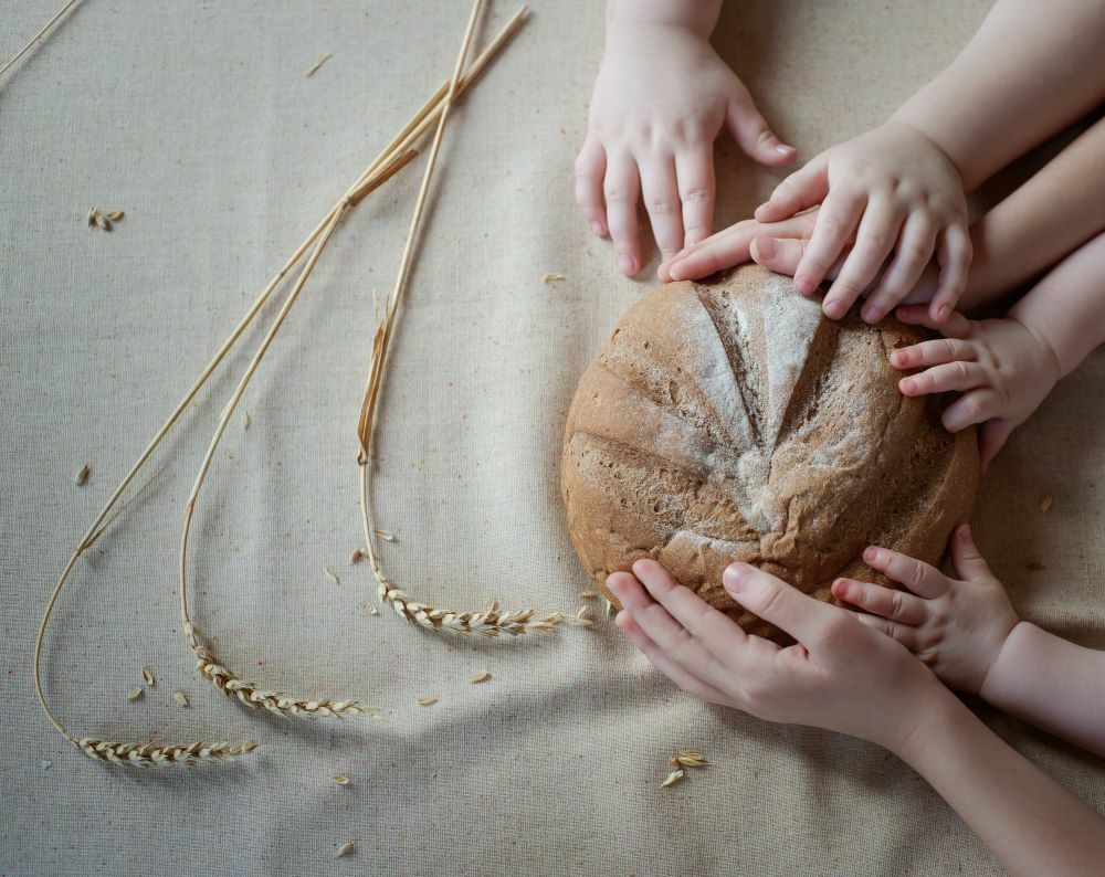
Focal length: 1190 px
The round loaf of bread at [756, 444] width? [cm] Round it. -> 20 cm
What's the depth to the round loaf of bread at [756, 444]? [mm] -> 565 mm
